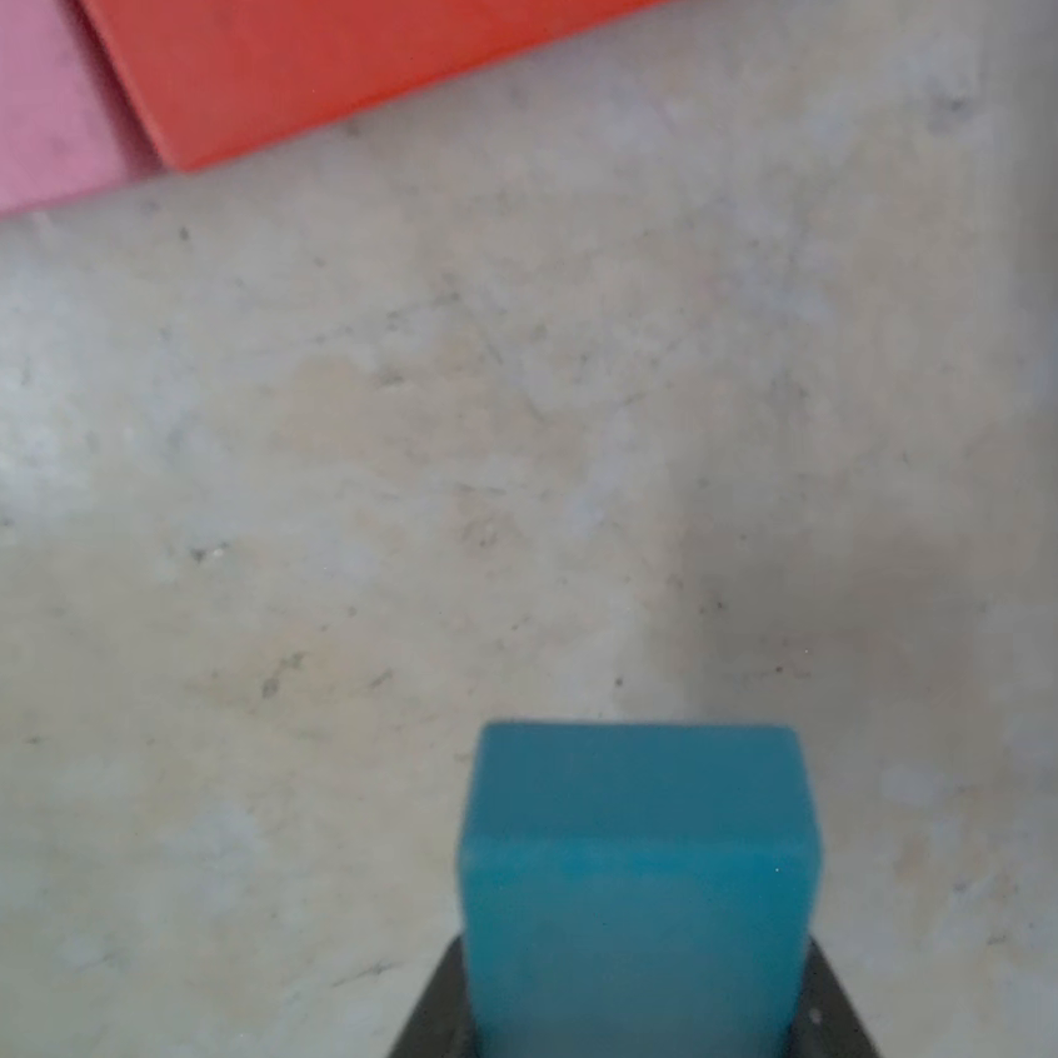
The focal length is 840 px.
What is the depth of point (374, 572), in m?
0.111
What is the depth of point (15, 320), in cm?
9.2
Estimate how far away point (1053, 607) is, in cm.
13.2
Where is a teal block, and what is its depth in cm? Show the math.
Location: (640, 837)
Edge pixels: (464, 947), (806, 947)
Apparent span = 806 − 464 = 342 px
Real span ≈ 3.0 cm
Distance = focal length × real span ÷ apparent span = 840 × 3.0 ÷ 342 = 7.4 cm
